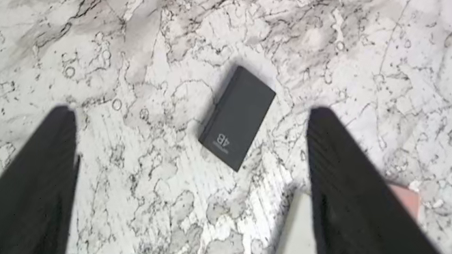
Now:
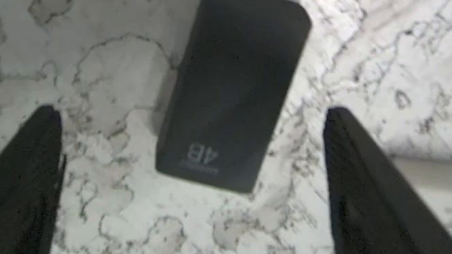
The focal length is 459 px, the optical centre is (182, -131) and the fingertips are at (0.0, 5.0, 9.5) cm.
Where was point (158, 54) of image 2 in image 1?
[209, 94]
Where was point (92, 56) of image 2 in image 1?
[183, 85]
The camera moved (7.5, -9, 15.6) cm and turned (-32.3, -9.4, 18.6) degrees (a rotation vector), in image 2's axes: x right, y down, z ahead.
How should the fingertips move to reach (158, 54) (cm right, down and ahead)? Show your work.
Same point in image 1: (209, 94)
Lens distortion: small
With the camera's turn undone = (209, 94) rotated by (32.3, 9.4, -18.6) degrees = (306, -206)
Disparity in y = -206 - 54 = -260 px
Pixels from centre = -206 - (-131) = -75 px
Depth = (focal length * move down - pixels from centre * move ahead) / disparity = (459 * (-9) - (-75) * 15.6) / (-260) = (-4131 - (-1170)) / (-260) = -2961 / (-260) = 11.4 cm
Right of the camera ~ -0.6 cm
Down from the camera ~ 4.3 cm
Offset = (right, down, depth) - fingertips = (-0.6, 4.3, 11.4) - (0.0, 5.0, 9.5) = (-0.6, -0.7, 1.9) cm
Between the fingers? no
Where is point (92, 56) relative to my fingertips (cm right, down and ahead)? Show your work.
Same point in image 1: (183, 85)
Lens distortion: small
With the camera's turn undone = (183, 85) rotated by (32.3, 9.4, -18.6) degrees = (280, -206)
Disparity in y = -206 - 56 = -262 px
Pixels from centre = -206 - (-131) = -75 px
Depth = (focal length * move down - pixels from centre * move ahead) / disparity = (459 * (-9) - (-75) * 15.6) / (-262) = (-4131 - (-1170)) / (-262) = -2961 / (-262) = 11.3 cm
Right of the camera ~ -2.2 cm
Down from the camera ~ 4.3 cm
Offset = (right, down, depth) - fingertips = (-2.2, 4.3, 11.3) - (0.0, 5.0, 9.5) = (-2.2, -0.7, 1.8) cm
Between the fingers? no
